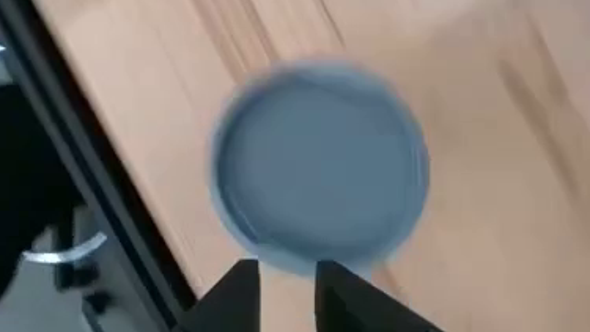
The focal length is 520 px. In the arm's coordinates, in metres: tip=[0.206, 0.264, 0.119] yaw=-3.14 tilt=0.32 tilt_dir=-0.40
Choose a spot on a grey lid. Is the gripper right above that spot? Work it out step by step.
Grey lid: at (320, 151)
Spot straight below the gripper: (329, 214)
Gap right in the image ~ -0.003 m
Gap up in the image ~ 0.019 m
Image right, in the arm's axes = (cos(yaw), sin(yaw)) = (cos(-3.14), sin(-3.14)) = (-1.000, -0.002)
Image up, in the arm's axes = (-sin(yaw), cos(yaw)) = (0.002, -1.000)
Move = gap right * image right + gap up * image up = -0.003 * (-1.000, -0.002) + 0.019 * (0.002, -1.000) = (0.003, -0.019) m
Target = tip + move = (0.206, 0.264) + (0.003, -0.019) = (0.209, 0.245) m
Distance to move = sqrt(0.003**2 + (-0.019)**2) = 0.019 m
Lined up (within 0.02 m)? 0.019 < 0.02, so yes
